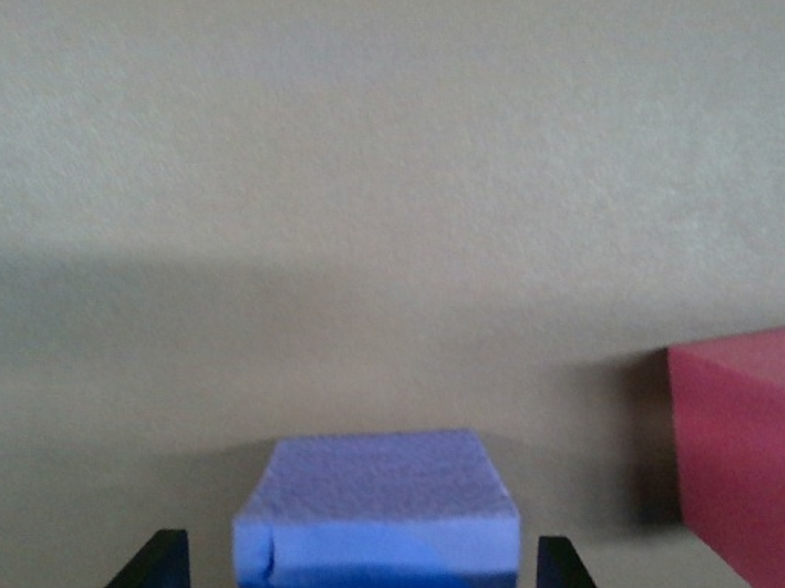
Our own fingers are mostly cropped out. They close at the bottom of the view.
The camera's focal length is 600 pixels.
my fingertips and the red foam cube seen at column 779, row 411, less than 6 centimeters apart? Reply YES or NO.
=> NO
